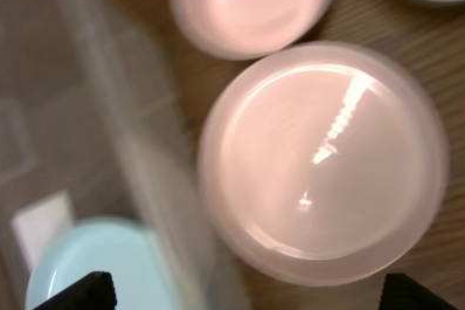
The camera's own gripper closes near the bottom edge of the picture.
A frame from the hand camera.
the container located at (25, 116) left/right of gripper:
left
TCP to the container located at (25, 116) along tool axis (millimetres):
300
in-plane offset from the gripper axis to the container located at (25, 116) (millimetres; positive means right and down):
(-226, 53)
